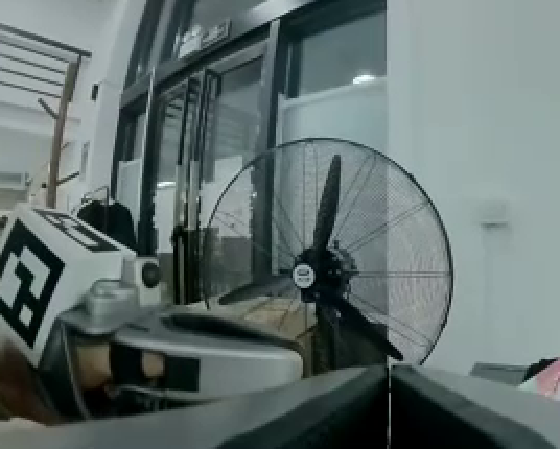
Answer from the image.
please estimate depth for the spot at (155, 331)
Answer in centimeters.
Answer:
17.7
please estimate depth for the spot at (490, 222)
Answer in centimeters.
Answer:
82.1
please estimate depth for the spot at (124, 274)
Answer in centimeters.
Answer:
21.1
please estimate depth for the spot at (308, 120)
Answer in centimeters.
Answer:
179.2
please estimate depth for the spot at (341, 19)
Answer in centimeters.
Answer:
173.1
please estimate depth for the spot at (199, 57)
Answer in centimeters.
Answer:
251.4
